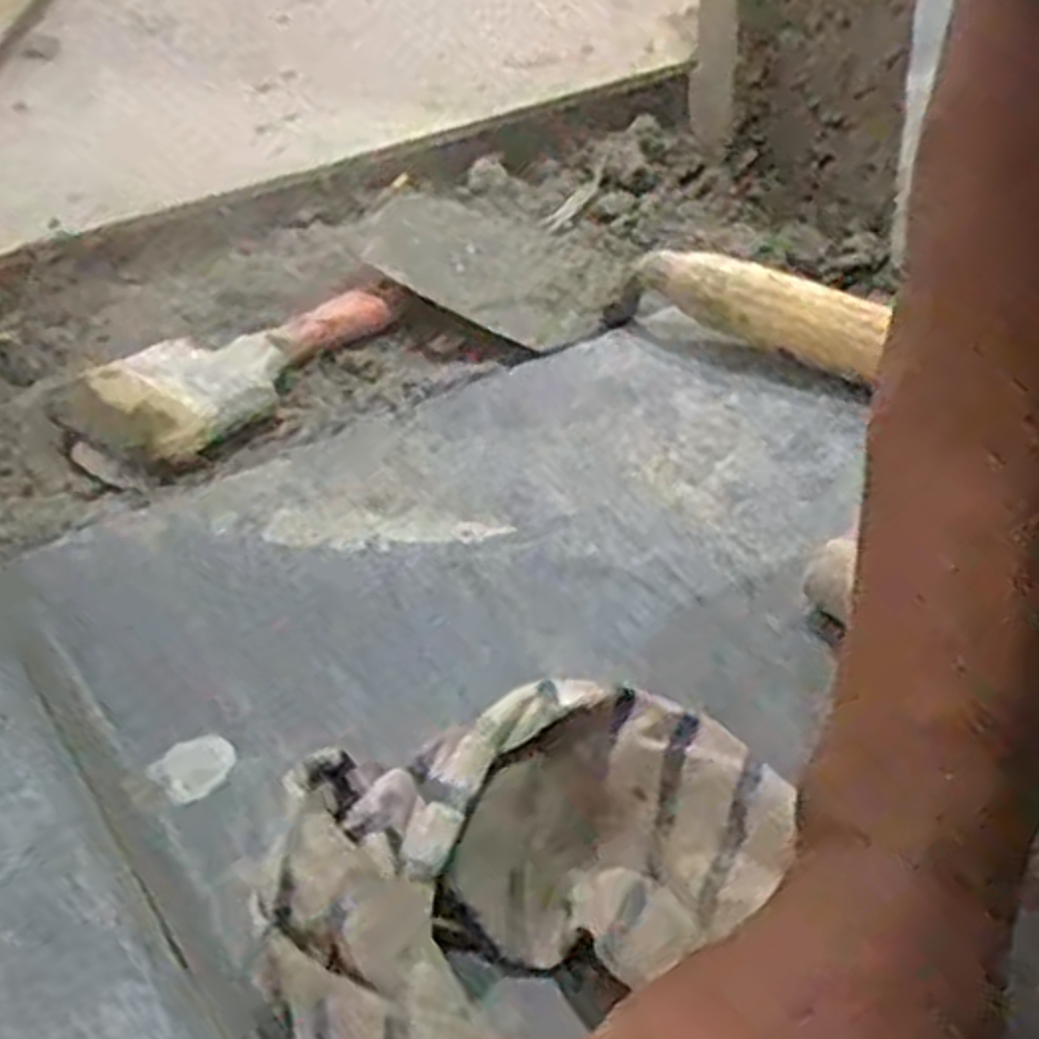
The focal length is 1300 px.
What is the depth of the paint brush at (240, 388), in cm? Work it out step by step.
Edge pixels: (65, 424), (395, 298)
Physical span parallel to the image plane ≈ 16.2 cm
Apparent span = √((395 - 65)² + (424 - 298)²) = 353 px
Distance from the camera = focal length · physical span / apparent span = 1300 · 16.2 / 353 = 59.7 cm
